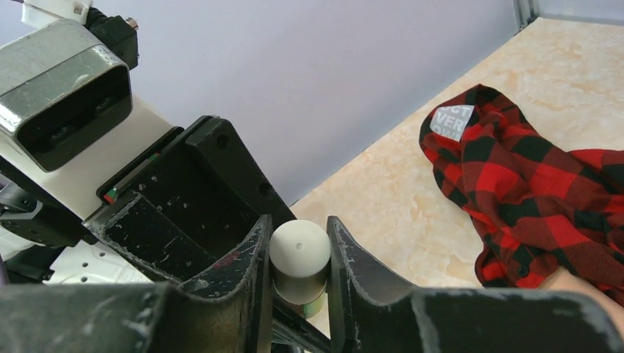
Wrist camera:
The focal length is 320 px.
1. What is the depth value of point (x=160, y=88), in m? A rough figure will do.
0.55
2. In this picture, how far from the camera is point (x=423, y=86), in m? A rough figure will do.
0.71
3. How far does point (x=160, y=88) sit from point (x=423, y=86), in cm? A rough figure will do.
54
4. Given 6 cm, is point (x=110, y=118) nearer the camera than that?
No.
